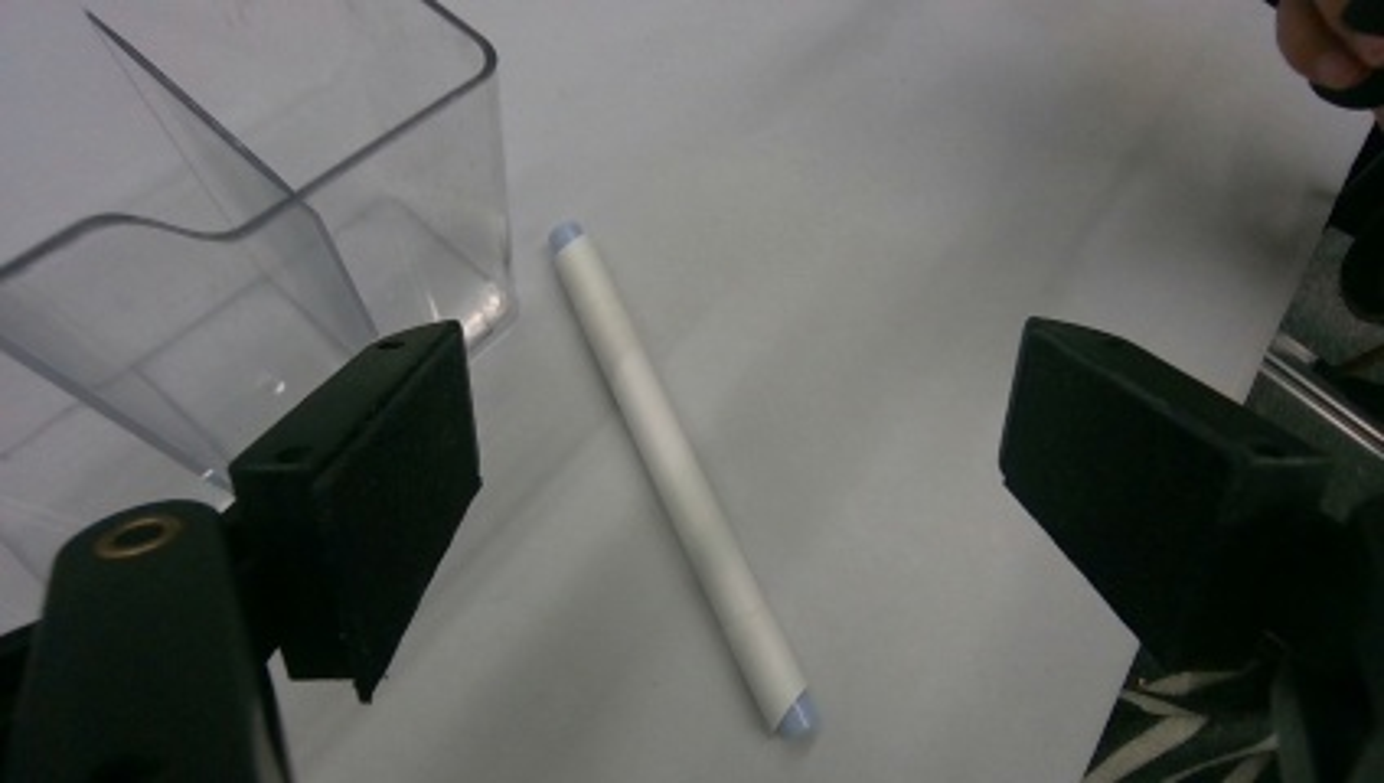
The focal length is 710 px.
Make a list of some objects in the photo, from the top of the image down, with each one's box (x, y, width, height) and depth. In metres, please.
- clear plastic container: [0, 0, 516, 535], 0.200 m
- white marker pen: [548, 222, 271, 515], 0.161 m

